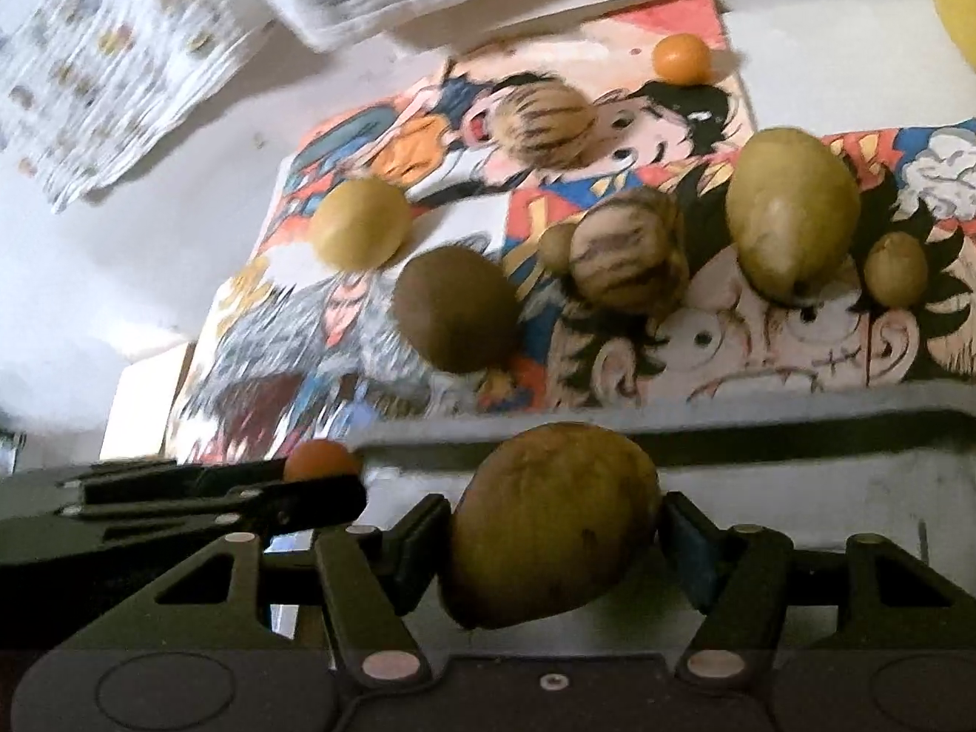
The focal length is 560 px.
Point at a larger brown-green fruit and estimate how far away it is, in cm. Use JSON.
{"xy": [558, 511], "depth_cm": 11.5}
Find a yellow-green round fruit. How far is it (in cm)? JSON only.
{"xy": [361, 221], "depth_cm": 28.5}
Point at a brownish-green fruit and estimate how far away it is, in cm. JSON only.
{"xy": [895, 264], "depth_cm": 17.5}
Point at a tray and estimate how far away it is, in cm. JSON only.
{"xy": [932, 468], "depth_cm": 15.9}
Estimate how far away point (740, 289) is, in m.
0.221
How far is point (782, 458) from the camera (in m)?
0.184
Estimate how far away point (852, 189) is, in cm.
17.7
